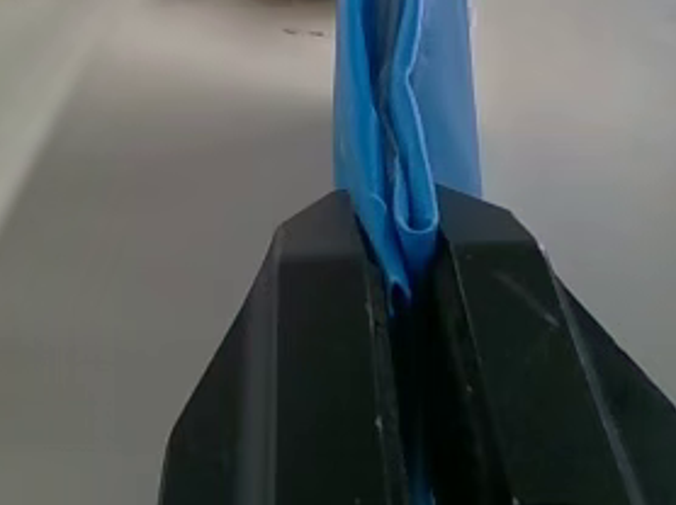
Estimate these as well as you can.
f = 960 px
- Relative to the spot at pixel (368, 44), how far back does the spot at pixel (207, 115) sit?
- 0.153 m
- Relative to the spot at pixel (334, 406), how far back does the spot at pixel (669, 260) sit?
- 0.178 m
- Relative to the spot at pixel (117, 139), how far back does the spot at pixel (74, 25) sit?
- 0.040 m
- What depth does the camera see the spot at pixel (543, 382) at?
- 0.067 m
